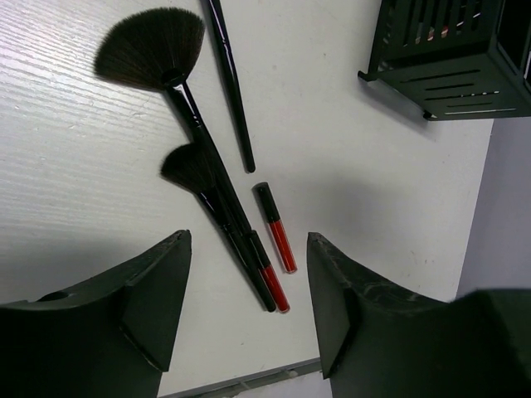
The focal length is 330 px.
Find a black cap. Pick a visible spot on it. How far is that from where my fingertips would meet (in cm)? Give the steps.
Where the fingertips would meet: at (247, 238), depth ≈ 14.9 cm
Black cap: at (270, 209), depth ≈ 30.8 cm
Ahead = object depth - fingertip depth = 30.8 - 14.9 = 15.9 cm
Right of the fingertips ≈ 1.6 cm
Down from the fingertips ≈ -1.0 cm
Straight-line distance = √(ahead² + right² + down²) = √(15.9² + 1.6² + (-1.0)²) = 16.0 cm
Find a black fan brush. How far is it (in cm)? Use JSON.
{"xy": [150, 51], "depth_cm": 21.6}
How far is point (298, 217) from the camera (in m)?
0.34
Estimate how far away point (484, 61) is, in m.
0.29
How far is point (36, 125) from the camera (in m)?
0.20
